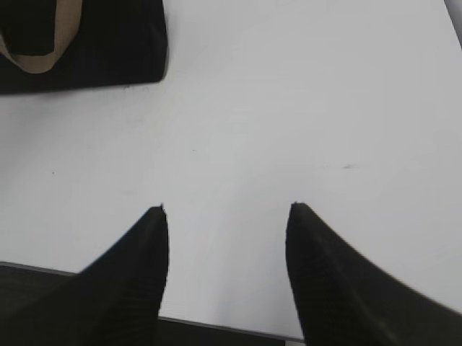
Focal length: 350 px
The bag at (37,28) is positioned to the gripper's left.
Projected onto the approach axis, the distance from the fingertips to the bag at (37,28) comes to 31.3 cm.
